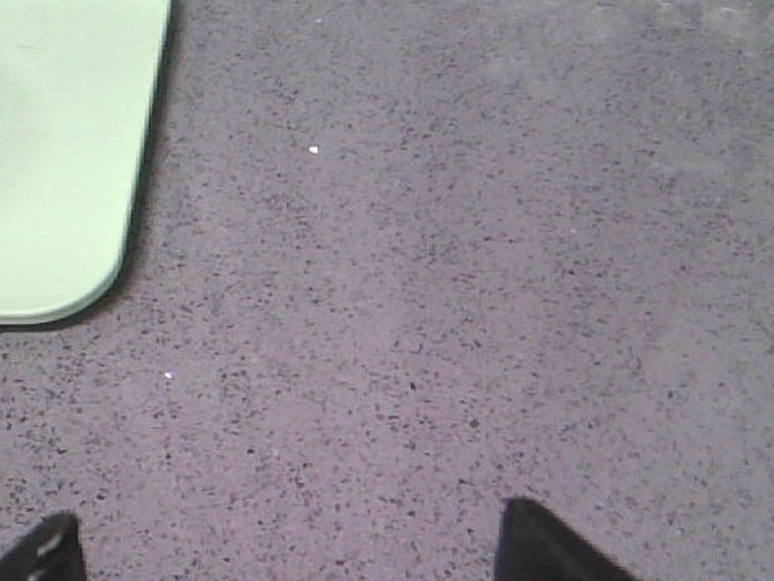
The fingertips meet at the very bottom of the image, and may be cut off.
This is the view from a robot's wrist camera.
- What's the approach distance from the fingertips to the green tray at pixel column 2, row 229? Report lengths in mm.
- 260mm.
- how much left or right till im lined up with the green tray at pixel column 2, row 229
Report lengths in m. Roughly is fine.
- 0.13m left.
